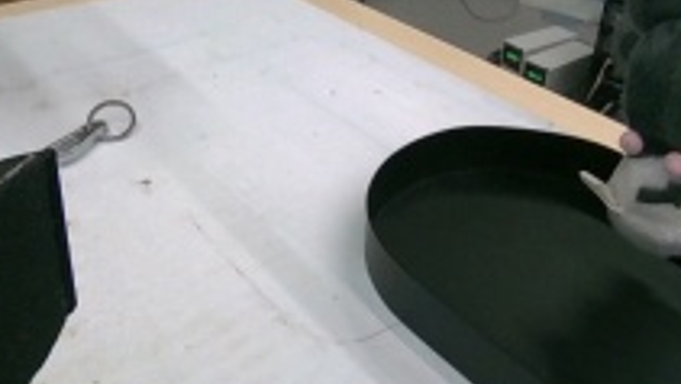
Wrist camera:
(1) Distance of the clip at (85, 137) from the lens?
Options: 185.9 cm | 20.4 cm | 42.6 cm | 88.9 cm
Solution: 42.6 cm
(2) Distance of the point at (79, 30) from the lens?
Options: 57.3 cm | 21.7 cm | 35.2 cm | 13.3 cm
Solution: 57.3 cm
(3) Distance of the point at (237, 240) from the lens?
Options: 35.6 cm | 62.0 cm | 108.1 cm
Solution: 35.6 cm
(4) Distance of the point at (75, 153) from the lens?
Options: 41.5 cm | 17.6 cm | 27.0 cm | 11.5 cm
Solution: 41.5 cm
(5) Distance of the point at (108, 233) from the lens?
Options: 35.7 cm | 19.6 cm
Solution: 35.7 cm
